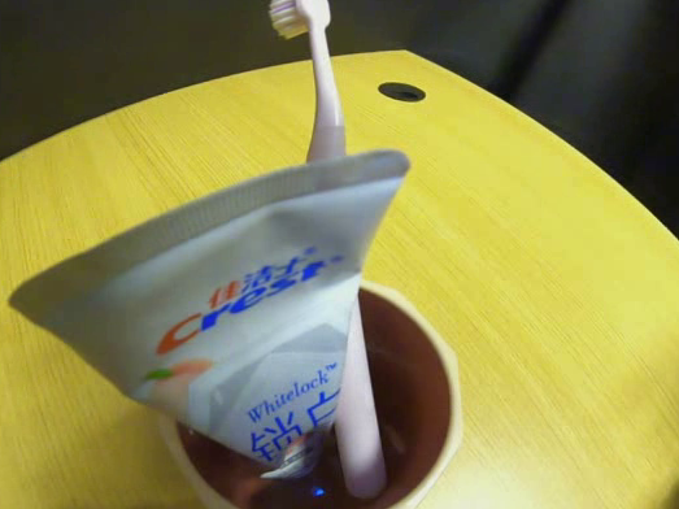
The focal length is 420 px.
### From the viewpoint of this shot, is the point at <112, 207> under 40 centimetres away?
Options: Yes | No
Yes

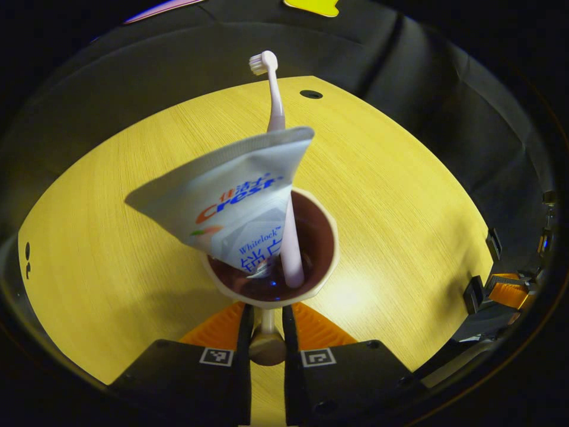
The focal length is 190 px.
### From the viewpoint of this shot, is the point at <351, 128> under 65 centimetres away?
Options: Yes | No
Yes

